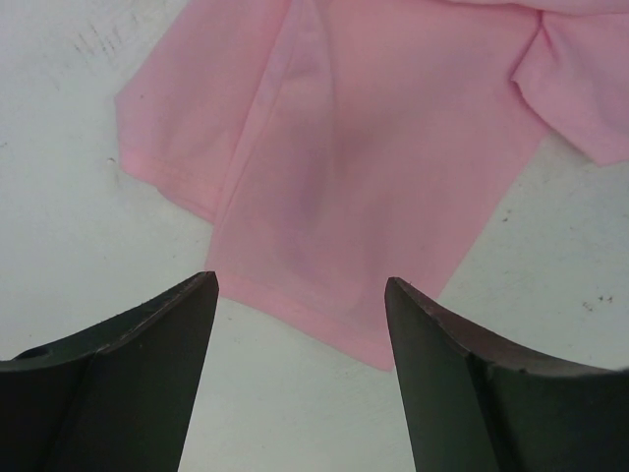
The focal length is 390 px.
In the depth comparison of pixel (142, 353) and pixel (528, 273), the closer one is pixel (142, 353).
In the depth comparison of pixel (245, 440) and pixel (311, 205), the closer one is pixel (311, 205).
In the depth comparison of pixel (532, 370) and pixel (156, 73), the closer one is pixel (532, 370).
Pixel (228, 141) sits 0.259 m from the camera.
